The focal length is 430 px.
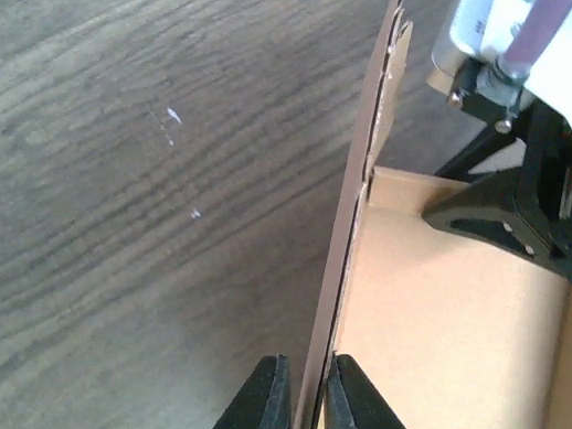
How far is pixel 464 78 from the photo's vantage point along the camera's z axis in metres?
0.144

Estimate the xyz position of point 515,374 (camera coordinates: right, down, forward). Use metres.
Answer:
(0.144, 0.101, 0.262)

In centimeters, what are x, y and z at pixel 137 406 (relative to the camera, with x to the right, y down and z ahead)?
(-8.6, 11.1, 25.0)

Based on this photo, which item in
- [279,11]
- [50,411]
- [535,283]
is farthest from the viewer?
[279,11]

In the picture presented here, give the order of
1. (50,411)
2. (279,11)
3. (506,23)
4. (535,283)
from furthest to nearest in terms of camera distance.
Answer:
1. (279,11)
2. (535,283)
3. (50,411)
4. (506,23)

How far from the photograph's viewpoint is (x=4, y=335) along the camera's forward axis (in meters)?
0.245

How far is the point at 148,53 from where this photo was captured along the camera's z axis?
0.276 m

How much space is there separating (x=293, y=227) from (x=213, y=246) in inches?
2.00

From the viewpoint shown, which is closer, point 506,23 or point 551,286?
point 506,23

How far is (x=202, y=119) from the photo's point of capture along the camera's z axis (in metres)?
0.276

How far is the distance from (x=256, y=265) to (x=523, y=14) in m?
0.188

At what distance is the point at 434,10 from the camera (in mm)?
310

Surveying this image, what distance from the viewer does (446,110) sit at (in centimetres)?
30.2

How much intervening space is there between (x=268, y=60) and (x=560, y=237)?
206 millimetres

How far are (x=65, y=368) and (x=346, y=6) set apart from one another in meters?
0.291

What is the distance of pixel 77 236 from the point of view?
257 mm

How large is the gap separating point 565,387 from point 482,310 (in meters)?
0.067

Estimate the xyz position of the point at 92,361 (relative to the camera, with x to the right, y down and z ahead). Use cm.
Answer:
(-11.1, 8.4, 25.0)

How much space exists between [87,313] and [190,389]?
7.4cm

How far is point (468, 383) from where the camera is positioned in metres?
0.260

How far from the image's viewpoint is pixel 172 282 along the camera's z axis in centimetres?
26.1

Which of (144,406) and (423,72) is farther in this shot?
(423,72)

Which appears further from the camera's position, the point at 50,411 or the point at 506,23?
the point at 50,411
